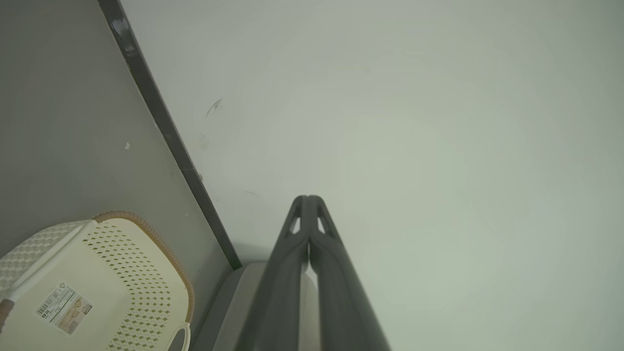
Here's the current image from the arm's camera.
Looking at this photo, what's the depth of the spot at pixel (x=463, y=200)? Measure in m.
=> 0.60 m.
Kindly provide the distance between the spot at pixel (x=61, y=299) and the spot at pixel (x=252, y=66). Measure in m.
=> 0.53 m.
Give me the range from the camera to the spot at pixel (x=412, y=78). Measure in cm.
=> 47 cm.
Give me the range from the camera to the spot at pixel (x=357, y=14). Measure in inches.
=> 17 in.
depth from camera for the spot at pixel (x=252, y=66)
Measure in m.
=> 0.50 m.
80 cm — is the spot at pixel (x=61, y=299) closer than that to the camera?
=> Yes.
